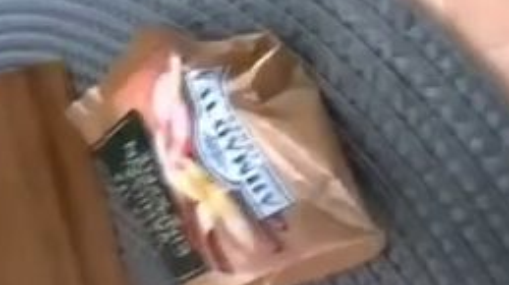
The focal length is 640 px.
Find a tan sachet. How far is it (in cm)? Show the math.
Pixel: (203, 120)
Edges: (148, 29), (304, 282)
Apparent size = √((304 − 148)² + (282 − 29)²) = 297 px
True size ≈ 6.3 cm
Distance from the camera = focal length × true size / apparent size = 640 × 6.3 / 297 = 13.6 cm
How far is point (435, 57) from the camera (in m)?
0.098
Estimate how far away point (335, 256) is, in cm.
11.5
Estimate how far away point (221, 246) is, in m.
0.140
